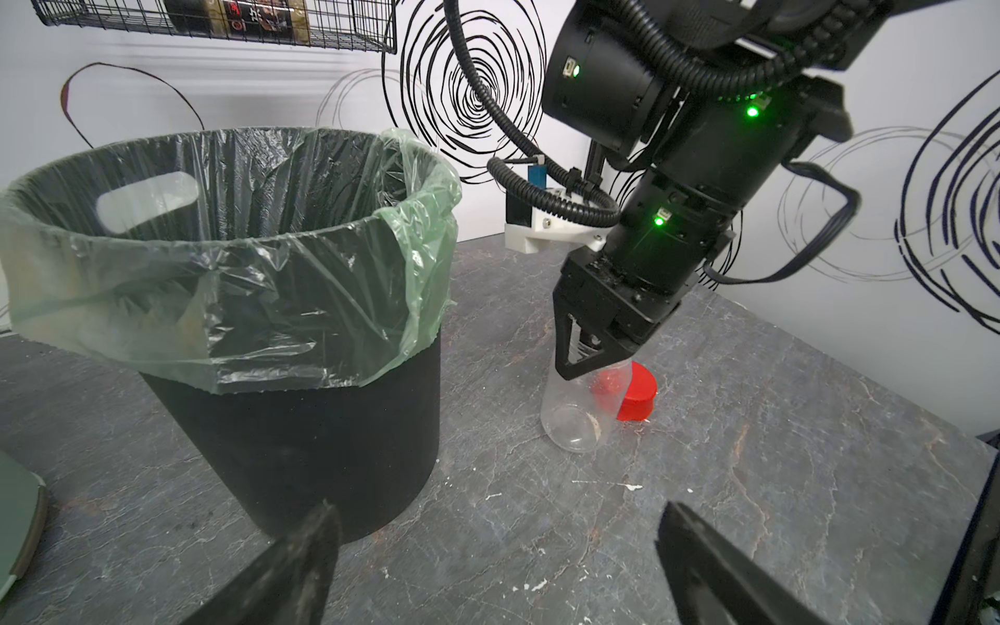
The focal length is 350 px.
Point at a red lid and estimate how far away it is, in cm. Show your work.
Position in the image: (637, 407)
Edges: (632, 420), (647, 370)
Span in the image = sqrt((647 - 632)**2 + (420 - 370)**2) = 52 px
Physical span ~ 5.9 cm
Distance = focal length * physical span / span in the image = 350 * 5.9 / 52 = 39.7 cm
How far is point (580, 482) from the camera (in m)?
0.338
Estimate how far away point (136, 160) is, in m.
0.217
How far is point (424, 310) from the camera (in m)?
0.179
